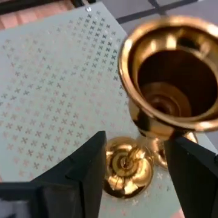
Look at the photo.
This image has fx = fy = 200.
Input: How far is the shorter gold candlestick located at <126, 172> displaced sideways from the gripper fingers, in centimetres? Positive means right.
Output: -0.5
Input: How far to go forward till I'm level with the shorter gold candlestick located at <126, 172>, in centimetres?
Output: 7.8
